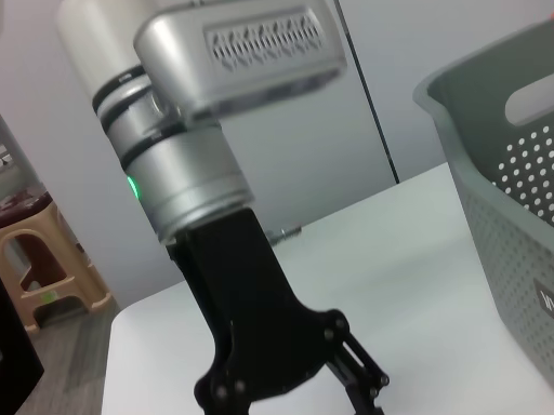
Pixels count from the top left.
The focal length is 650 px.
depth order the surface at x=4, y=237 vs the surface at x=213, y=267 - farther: surface at x=4, y=237
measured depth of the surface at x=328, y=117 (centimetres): 78.4
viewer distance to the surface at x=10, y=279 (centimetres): 254.5
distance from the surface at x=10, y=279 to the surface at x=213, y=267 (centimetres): 242.5
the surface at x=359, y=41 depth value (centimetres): 75.3
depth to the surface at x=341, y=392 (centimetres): 50.0
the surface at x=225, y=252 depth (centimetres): 34.4
